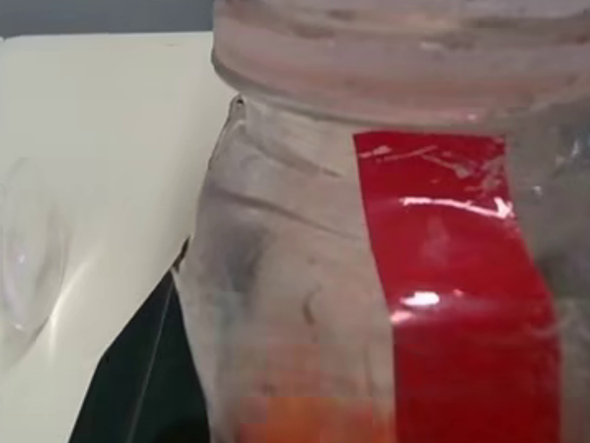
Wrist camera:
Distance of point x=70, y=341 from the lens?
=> 27.2 centimeters.
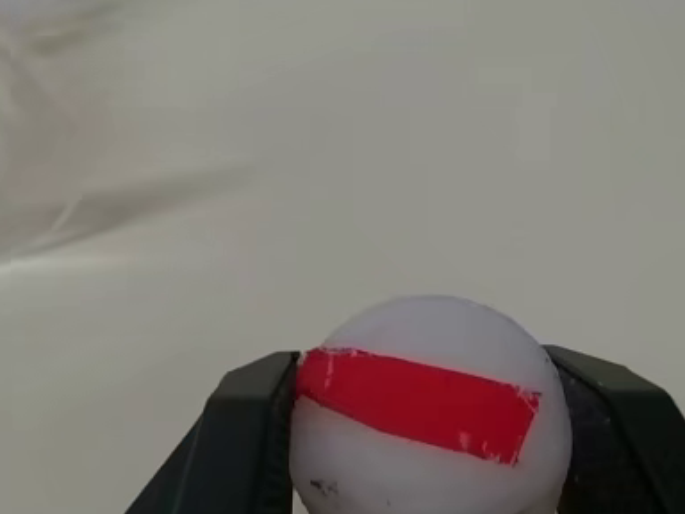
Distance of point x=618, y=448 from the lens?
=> 6.9 centimeters.
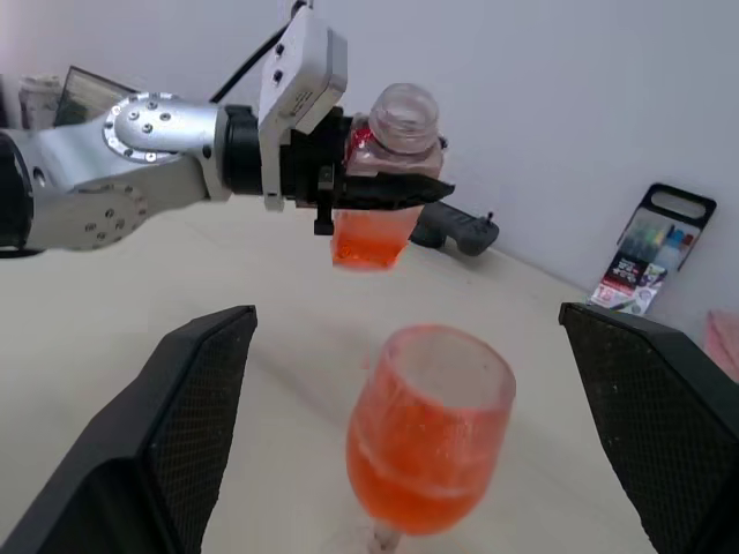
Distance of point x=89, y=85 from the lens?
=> 101.7 centimeters.
